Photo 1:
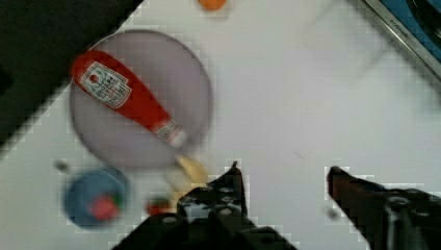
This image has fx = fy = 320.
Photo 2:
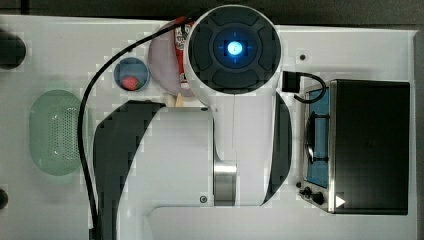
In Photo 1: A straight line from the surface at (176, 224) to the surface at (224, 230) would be 22 millimetres long.
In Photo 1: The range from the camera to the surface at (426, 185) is 620 millimetres.
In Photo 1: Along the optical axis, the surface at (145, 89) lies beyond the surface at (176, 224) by 472 millimetres.
